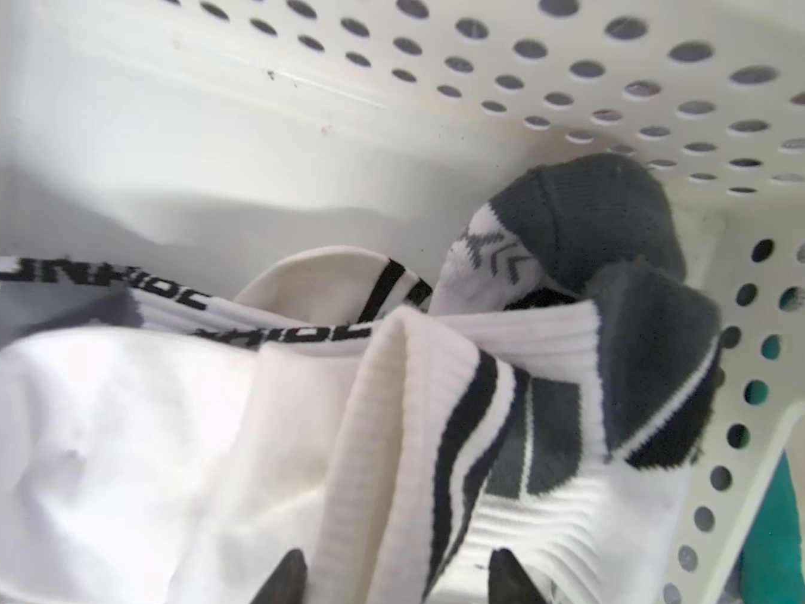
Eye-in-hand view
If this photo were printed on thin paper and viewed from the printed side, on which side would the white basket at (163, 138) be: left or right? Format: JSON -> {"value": "left"}
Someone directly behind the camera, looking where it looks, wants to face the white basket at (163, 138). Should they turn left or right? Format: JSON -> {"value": "left"}
